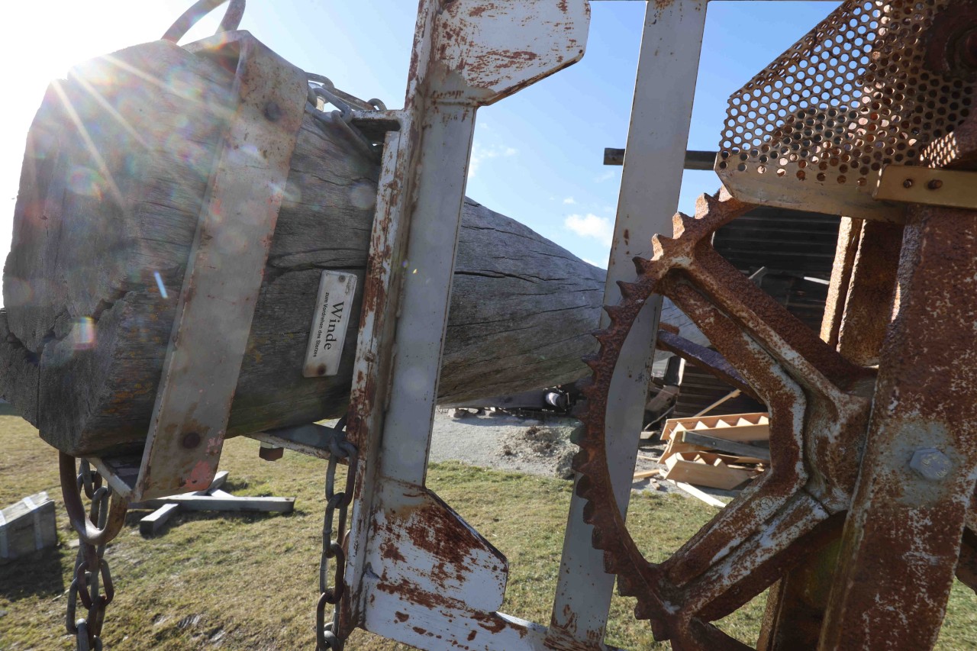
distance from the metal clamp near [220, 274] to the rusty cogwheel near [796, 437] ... 64.1 cm
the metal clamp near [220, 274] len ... 46.8 cm
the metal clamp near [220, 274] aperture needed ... 7.5 cm
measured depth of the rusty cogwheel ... 69.7 cm
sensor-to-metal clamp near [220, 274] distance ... 63.6 cm
